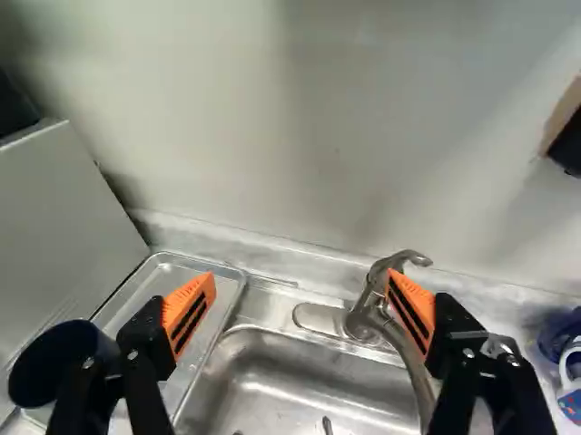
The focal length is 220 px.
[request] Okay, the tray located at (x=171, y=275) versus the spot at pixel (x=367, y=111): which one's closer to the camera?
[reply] The spot at pixel (x=367, y=111)
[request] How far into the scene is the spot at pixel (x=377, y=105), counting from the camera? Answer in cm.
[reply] Approx. 26.3cm
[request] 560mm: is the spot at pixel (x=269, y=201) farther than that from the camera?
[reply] Nope
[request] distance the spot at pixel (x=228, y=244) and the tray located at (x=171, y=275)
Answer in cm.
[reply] Approx. 15.5cm
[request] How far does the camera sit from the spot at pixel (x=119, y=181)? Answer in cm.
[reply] Approx. 46.0cm
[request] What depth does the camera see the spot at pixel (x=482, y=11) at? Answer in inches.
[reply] Approx. 7.5in
